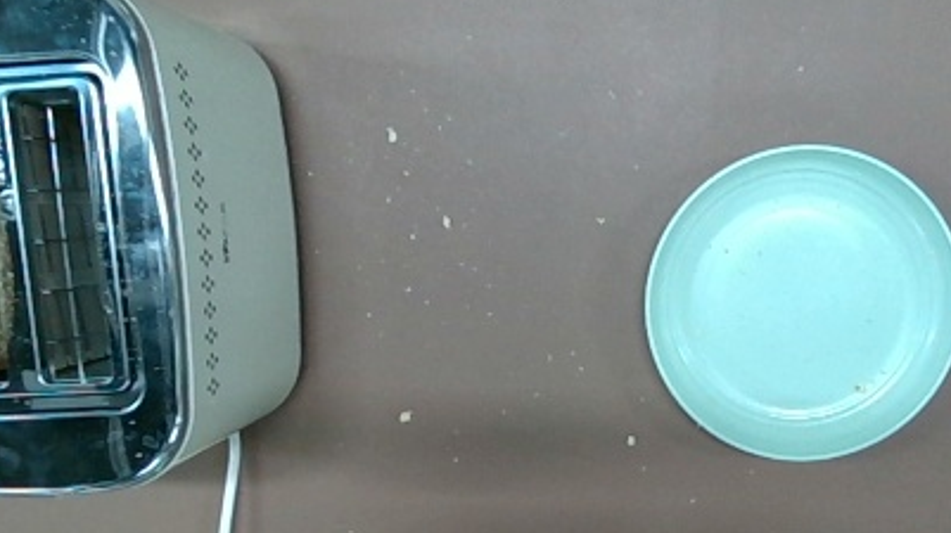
In the wrist camera image, does the toaster at x=124, y=126 need to be moved right or left to be at the blue plate at x=807, y=273? right
Which direction on screen, down or up, brings the toaster at x=124, y=126 to the blue plate at x=807, y=273? down
Looking at this image, is the blue plate at x=807, y=273 too wide for a gripper whose fingers open to 10 inches? (yes/no) no
